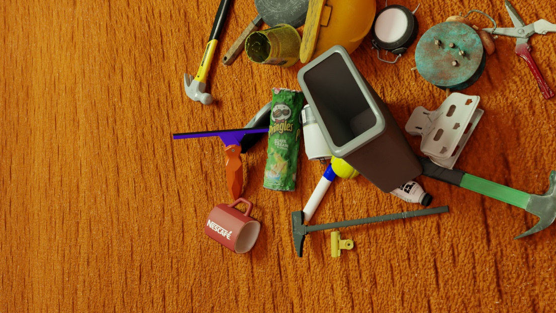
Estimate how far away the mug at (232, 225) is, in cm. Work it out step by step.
Edges: (212, 209), (257, 237)
True span across the view ≈ 12.4 cm
Apparent span = sqrt((257 - 212)^2 + (237 - 209)^2) = 53 px
Focal length ≈ 460 px
Depth = focal length * true span / apparent span = 460 * 12.4 / 53 = 107.6 cm
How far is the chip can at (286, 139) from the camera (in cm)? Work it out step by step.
Edges: (288, 88), (279, 191)
True span across the view ≈ 22.4 cm
Apparent span = sqrt((288 - 279)^2 + (191 - 88)^2) = 103 px
Depth = focal length * true span / apparent span = 460 * 22.4 / 103 = 100.0 cm
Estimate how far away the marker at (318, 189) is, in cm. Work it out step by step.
Edges: (332, 169), (303, 220)
True span across the view ≈ 12.4 cm
Apparent span = sqrt((332 - 303)^2 + (220 - 169)^2) = 59 px
Depth = focal length * true span / apparent span = 460 * 12.4 / 59 = 96.7 cm
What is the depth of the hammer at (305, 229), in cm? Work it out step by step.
Edges: (295, 250), (446, 205)
True span across the view ≈ 31.0 cm
Apparent span = sqrt((446 - 295)^2 + (250 - 205)^2) = 158 px
Depth = focal length * true span / apparent span = 460 * 31.0 / 158 = 90.3 cm
